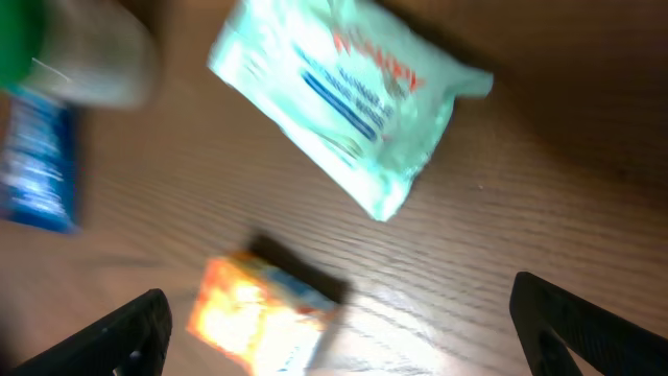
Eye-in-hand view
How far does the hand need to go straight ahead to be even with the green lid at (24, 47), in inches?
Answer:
4.4
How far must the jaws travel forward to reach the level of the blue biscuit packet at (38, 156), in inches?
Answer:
7.0
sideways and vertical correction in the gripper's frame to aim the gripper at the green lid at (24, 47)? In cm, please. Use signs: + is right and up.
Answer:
[-15.5, 6.5]
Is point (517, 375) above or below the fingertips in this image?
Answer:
below
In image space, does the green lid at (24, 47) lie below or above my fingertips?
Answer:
above
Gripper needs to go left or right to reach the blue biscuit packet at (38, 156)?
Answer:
left
